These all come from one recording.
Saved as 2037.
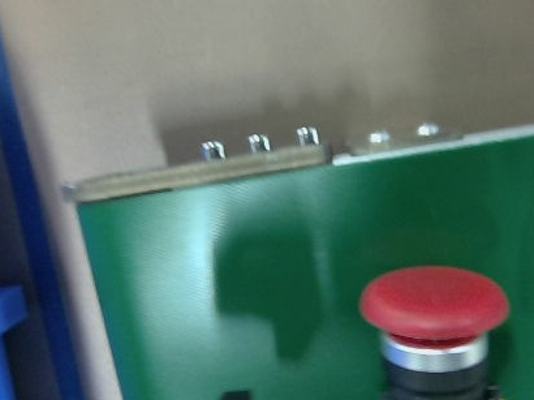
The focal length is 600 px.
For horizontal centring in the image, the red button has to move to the left.
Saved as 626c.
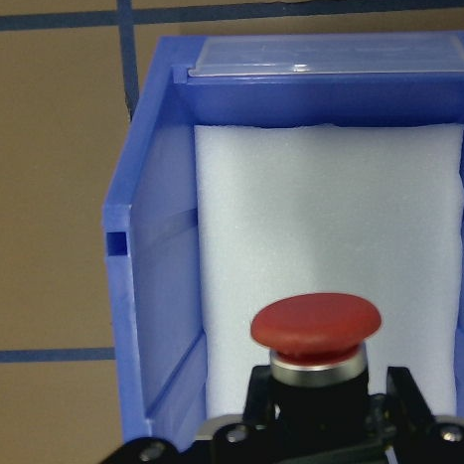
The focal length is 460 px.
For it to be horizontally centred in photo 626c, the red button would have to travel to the left.
